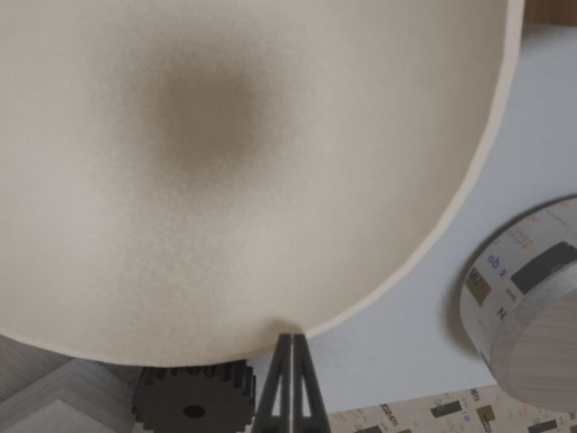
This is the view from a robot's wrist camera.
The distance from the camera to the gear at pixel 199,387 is 16.0 cm.
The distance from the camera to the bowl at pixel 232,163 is 12.1 cm.
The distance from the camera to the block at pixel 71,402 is 15.4 cm.
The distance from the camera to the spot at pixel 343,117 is 11.0 cm.
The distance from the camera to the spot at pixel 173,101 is 11.0 cm.
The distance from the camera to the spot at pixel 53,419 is 15.5 cm.
